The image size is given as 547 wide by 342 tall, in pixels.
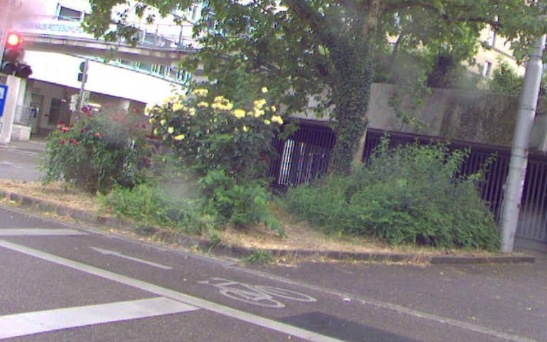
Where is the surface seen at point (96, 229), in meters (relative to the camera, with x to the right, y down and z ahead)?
(-2.71, 0.87, 11.16)

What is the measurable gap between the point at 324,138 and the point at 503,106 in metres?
8.87

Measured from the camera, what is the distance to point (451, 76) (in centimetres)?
2205

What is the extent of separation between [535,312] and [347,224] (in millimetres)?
4917

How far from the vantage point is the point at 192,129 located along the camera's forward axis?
11495mm

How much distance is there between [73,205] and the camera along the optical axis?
12599 millimetres

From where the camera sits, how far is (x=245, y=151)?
1114 centimetres

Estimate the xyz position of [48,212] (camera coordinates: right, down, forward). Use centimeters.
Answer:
(-379, 68, 1227)

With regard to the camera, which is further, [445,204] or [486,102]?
[486,102]

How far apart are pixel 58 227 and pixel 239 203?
2.76 meters

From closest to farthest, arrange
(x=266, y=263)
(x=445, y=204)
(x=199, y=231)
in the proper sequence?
(x=266, y=263) → (x=199, y=231) → (x=445, y=204)

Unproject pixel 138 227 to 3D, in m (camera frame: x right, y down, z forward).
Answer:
(-2.03, 0.83, 10.86)

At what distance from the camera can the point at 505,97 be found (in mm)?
20171

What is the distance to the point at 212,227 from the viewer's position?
1025 cm

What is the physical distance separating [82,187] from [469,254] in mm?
7721

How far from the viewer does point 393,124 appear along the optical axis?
74.9 ft

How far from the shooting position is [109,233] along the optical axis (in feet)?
35.4

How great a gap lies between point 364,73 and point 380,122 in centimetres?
738

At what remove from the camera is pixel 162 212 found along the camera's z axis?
36.1ft

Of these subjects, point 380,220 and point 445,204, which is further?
point 445,204

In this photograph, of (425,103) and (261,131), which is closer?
(261,131)

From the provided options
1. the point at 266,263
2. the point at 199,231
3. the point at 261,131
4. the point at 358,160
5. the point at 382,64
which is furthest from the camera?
the point at 382,64

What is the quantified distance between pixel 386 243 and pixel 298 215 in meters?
2.27
